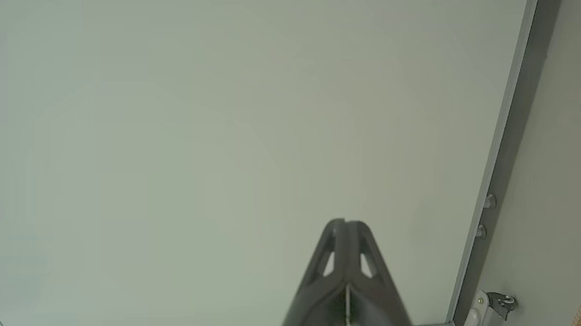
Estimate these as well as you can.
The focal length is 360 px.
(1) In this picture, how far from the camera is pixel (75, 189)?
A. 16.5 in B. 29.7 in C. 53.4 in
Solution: B.
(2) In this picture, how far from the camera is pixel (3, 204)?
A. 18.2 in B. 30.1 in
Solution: B.
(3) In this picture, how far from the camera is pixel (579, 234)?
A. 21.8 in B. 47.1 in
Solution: A.
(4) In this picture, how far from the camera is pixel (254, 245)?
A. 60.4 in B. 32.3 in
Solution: B.
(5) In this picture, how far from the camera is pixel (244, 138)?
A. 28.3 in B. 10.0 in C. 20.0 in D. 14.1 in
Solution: A.
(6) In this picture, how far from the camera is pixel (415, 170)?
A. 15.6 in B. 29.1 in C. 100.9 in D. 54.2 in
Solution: B.
